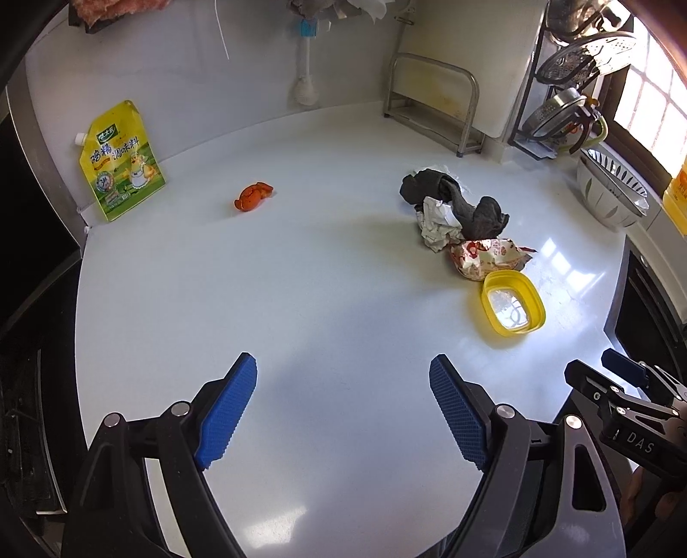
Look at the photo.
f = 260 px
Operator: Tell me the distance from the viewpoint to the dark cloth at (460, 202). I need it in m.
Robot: 0.229 m or so.
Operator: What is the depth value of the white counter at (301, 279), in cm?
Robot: Roughly 24.7 cm from the viewpoint.
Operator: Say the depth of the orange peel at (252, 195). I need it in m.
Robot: 0.294 m, roughly.
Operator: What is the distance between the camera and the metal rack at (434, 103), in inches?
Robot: Roughly 15.5 in from the viewpoint.
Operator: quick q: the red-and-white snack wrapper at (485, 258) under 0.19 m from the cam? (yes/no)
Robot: No
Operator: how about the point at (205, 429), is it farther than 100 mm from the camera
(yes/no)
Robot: No
